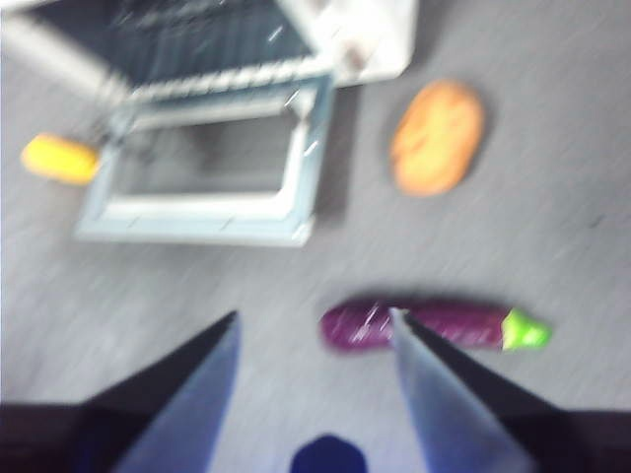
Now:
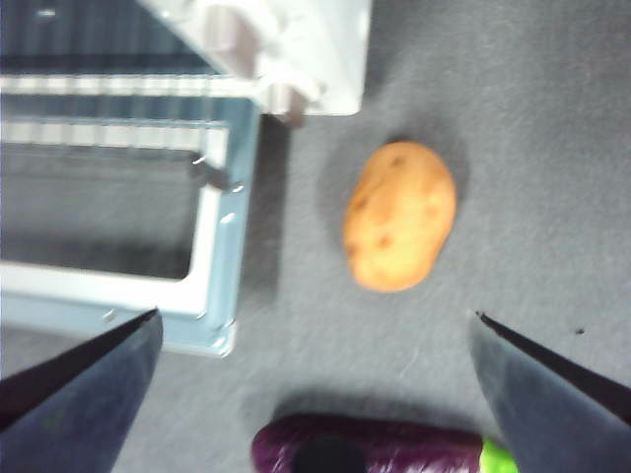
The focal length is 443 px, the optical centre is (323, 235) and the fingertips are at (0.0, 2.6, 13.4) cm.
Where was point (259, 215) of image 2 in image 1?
[336, 160]
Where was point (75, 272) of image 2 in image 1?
[200, 197]
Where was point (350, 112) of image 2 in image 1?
[400, 66]
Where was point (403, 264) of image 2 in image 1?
[439, 173]
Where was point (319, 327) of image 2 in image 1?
[378, 240]
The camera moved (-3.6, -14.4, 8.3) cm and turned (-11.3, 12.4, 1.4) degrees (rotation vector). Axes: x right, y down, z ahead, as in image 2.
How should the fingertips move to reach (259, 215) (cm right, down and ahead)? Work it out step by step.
In image 1: (336, 160)
Lens distortion: small
Without the rotation = (336, 160) rotated by (11.3, -12.4, -1.4) degrees = (234, 64)
Shift in y = 64 - 215 = -151 px
Pixels from centre = 64 - 235 = -171 px
Depth = (focal length × move down - pixels from centre × move ahead) / shift = (443 × (-14.4) - (-171) × 8.3) / (-151) = (-6379.2 - (-1419.3)) / (-151) = -4959.9 / (-151) = 32.8 cm
Right of the camera = (x - centre x) × depth / focal length = (259 - 323) × 32.8 / 443 = -4.7 cm
Down from the camera = (y - centre y) × depth / focal length = (215 - 235) × 32.8 / 443 = -1.5 cm
Offset = (right, down, depth) - fingertips = (-4.7, -1.5, 32.8) - (0.0, 2.6, 13.4) = (-4.7, -4.1, 19.4) cm
Is that point where the fingertips would close? no
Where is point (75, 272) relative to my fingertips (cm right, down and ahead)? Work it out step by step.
In image 1: (200, 197)
Lens distortion: small
Without the rotation = (200, 197) rotated by (11.3, -12.4, -1.4) degrees = (78, 103)
Shift in y = 103 - 272 = -169 px
Pixels from centre = 103 - 235 = -132 px
Depth = (focal length × move down - pixels from centre × move ahead) / shift = (443 × (-14.4) - (-132) × 8.3) / (-169) = (-6379.2 - (-1095.6)) / (-169) = -5283.6 / (-169) = 31.3 cm
Right of the camera ≈ -17.4 cm
Down from the camera ≈ 2.6 cm
Offset = (right, down, depth) - fingertips = (-17.4, 2.6, 31.3) - (0.0, 2.6, 13.4) = (-17.4, 0.0, 17.9) cm
Is that point where the fingertips would close? no
